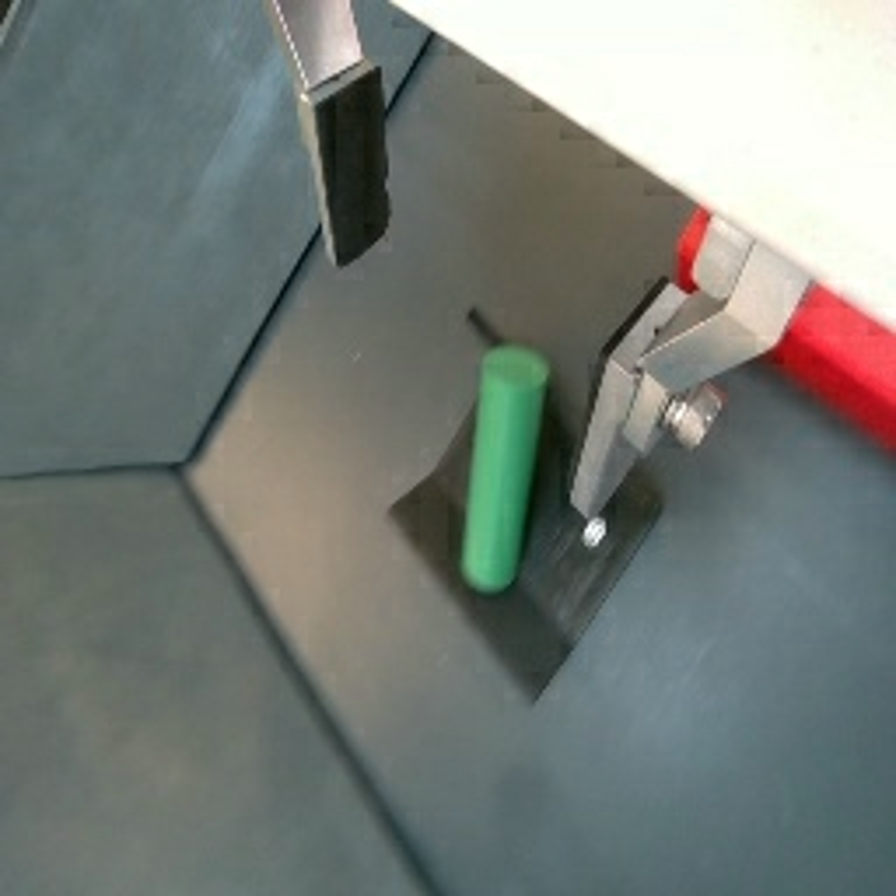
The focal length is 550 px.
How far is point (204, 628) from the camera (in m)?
0.389
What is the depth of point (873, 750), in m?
0.264
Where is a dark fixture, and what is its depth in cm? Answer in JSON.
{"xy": [561, 614], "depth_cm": 32.0}
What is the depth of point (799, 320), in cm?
25.1
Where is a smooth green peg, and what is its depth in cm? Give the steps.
Pixel: (509, 474)
Edges: (469, 465), (532, 472)
Size in pixels = √((532 - 469)² + (472 - 465)²) = 63 px
Actual size ≈ 3.3 cm
Depth = focal length · actual size / size in pixels = 550 · 3.3 / 63 = 28.8 cm
